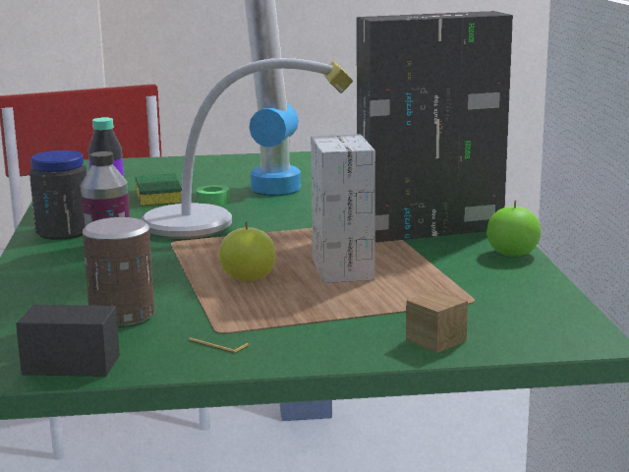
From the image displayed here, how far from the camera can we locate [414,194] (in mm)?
1453

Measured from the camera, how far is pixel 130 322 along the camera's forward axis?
1177mm

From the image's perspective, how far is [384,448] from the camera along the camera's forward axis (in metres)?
2.651

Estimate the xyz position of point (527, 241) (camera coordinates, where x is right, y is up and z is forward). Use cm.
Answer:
(27.6, -0.7, 136.5)

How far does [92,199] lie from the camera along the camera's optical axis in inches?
55.19

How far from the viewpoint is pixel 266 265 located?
50.84 inches

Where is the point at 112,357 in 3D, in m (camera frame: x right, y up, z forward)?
(-0.207, -0.124, 1.078)

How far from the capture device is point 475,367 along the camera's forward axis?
1.069 meters

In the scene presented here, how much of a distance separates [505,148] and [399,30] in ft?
0.765

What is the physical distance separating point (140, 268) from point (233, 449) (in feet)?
5.152

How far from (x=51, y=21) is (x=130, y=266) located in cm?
306.4

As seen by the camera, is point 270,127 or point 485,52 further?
point 270,127

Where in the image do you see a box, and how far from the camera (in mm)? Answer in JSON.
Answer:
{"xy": [68, 340], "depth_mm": 1049}

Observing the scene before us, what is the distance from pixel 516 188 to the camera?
3.930 metres

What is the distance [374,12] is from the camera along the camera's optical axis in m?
3.948

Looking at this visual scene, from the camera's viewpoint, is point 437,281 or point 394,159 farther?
point 394,159

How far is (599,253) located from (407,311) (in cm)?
77.2

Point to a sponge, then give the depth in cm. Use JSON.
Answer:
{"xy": [158, 189], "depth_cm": 166.2}
